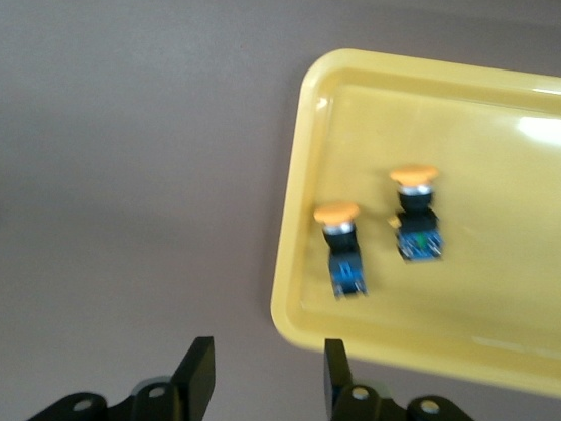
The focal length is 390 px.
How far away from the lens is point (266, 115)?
356mm

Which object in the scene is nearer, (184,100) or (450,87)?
(450,87)

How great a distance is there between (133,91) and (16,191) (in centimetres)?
17.1

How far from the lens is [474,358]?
354mm

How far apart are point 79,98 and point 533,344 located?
49.6 centimetres

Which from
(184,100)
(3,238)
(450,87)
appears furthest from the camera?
(3,238)

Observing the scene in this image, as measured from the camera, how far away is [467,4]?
12.19 inches

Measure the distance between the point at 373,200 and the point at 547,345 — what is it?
0.219 m

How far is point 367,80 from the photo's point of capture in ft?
1.068

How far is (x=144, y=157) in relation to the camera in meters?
0.384

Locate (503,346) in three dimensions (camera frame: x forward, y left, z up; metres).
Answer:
(0.363, -0.216, -0.132)

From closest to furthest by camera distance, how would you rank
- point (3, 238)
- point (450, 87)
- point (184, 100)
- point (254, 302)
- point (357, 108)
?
point (450, 87) → point (357, 108) → point (184, 100) → point (254, 302) → point (3, 238)

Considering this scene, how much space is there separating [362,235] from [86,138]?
284 millimetres

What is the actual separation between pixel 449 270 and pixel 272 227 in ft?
0.564

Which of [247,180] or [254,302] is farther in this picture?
[254,302]

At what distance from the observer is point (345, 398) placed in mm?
111

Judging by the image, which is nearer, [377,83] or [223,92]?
[377,83]

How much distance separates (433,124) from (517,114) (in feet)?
0.224

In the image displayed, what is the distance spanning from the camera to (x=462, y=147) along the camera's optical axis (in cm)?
33.2

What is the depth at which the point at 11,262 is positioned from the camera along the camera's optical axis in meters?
0.435

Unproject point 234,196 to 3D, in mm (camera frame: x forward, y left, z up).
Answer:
(377, 44, 13)

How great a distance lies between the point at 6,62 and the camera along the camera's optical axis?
1.267ft

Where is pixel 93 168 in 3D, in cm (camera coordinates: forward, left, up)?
(39.5, 18.6, 4.1)
